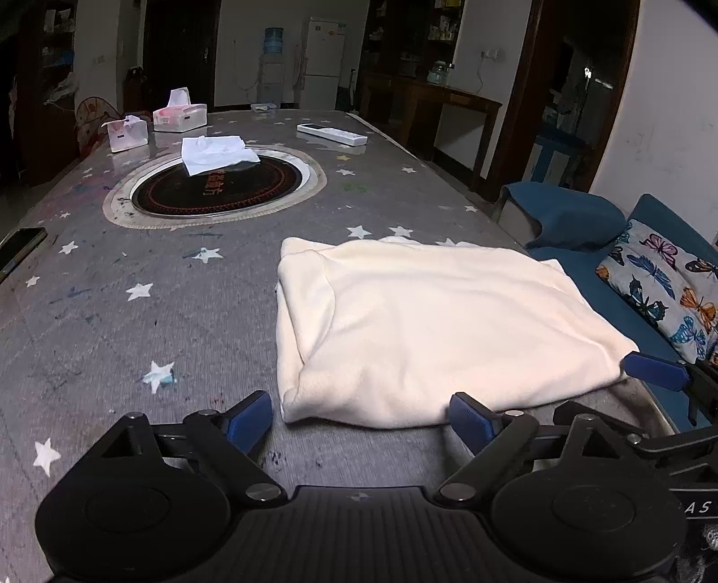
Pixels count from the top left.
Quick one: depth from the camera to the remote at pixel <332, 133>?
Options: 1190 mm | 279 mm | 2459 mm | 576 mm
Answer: 576 mm
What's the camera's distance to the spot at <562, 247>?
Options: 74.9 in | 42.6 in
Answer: 42.6 in
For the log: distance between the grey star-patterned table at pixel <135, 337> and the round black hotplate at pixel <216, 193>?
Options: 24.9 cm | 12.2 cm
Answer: 24.9 cm
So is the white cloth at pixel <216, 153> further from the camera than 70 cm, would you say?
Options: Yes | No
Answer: No
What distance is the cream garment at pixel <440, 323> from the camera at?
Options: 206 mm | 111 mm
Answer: 206 mm
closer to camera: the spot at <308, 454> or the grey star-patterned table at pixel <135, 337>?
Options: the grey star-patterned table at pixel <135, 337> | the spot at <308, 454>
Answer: the spot at <308, 454>
